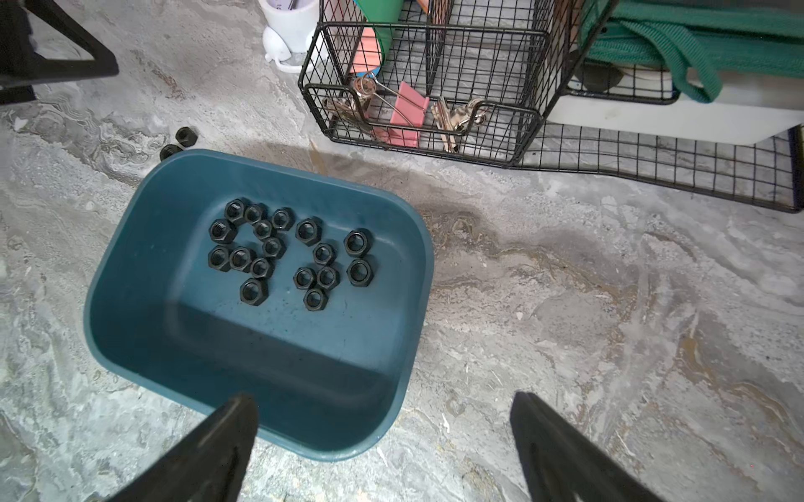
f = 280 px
- Give me the side offset to the green bag at 660,35, measured from the fingertips. In centimeters, please.
- 14.8 cm to the right
- Teleop question: on the wrist feed, do I drive up or down to aim at the green bag at 660,35?
- up
- if the hand moves 5 cm straight ahead, does it still fall short of the green bag at 660,35
Yes or no?
- yes
